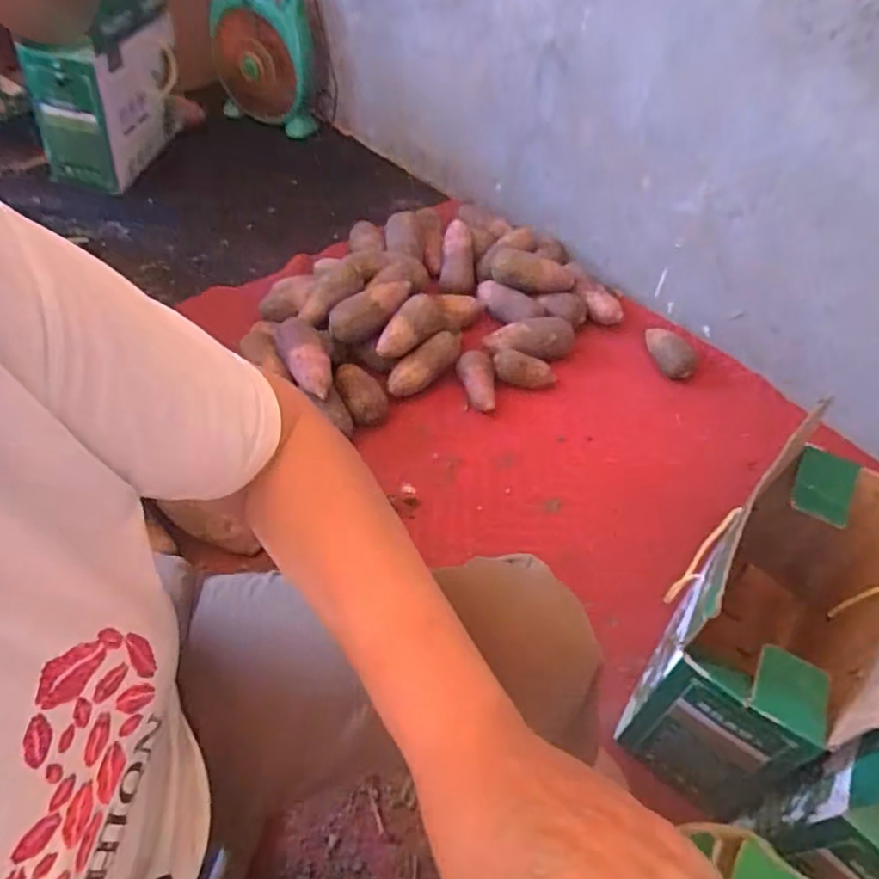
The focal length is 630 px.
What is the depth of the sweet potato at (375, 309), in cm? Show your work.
Endpoints: (329, 333), (412, 287)
Actual size ≈ 16.7 cm
Apparent size = √((412 - 329)² + (333 - 287)²) = 95 px
Distance from the camera = focal length · actual size / apparent size = 630 · 16.7 / 95 = 110.7 cm
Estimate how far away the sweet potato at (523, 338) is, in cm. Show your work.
Endpoints: (483, 338), (575, 338)
Actual size ≈ 17.4 cm
Apparent size = 575 - 483 = 92 px
Distance from the camera = focal length · actual size / apparent size = 630 · 17.4 / 92 = 119.2 cm
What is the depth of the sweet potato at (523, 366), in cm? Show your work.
Endpoints: (492, 359), (555, 380)
Actual size ≈ 12.3 cm
Apparent size = √((555 - 492)² + (380 - 359)²) = 66 px
Distance from the camera = focal length · actual size / apparent size = 630 · 12.3 / 66 = 117.4 cm
